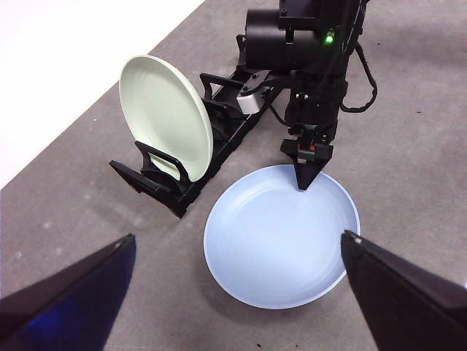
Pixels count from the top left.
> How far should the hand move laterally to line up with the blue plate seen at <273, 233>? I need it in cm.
4.6 centimetres to the right or so.
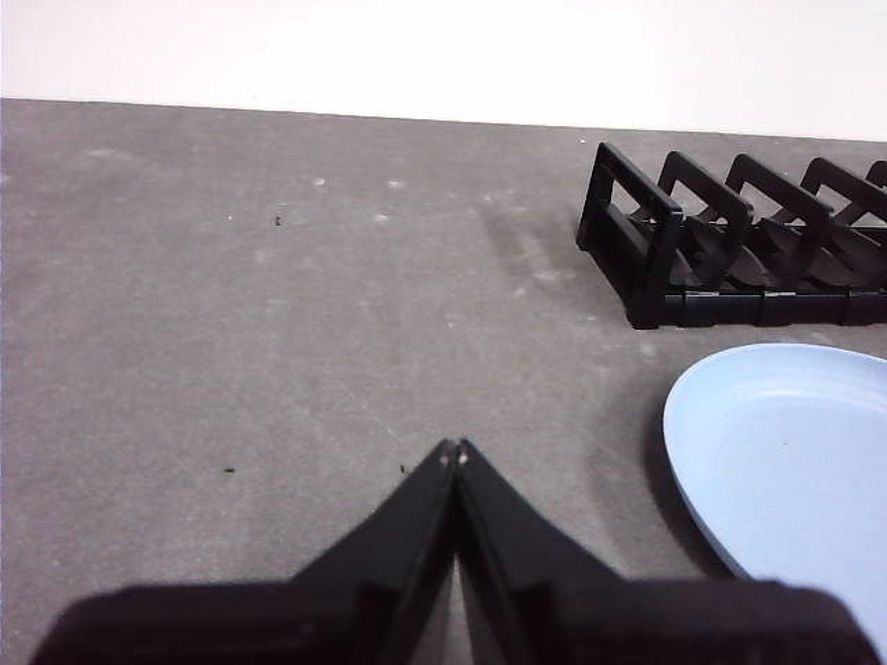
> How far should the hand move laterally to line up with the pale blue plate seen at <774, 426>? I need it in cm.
16.1 centimetres to the right or so.
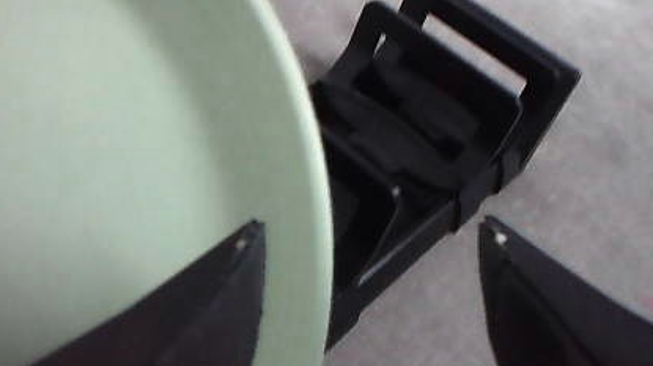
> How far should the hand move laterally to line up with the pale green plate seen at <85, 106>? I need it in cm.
8.2 centimetres to the left or so.
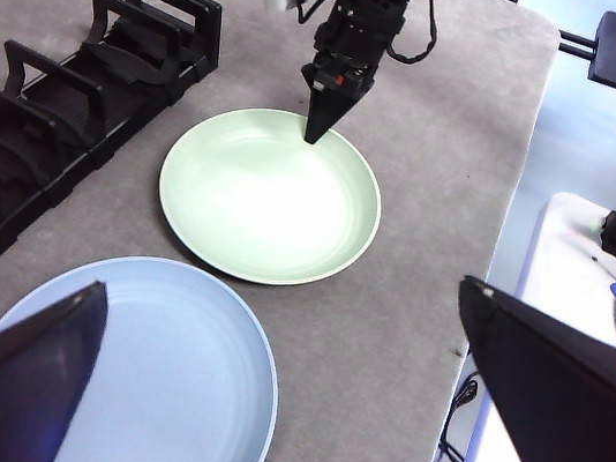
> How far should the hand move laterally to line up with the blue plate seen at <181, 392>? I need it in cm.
7.2 centimetres to the left or so.
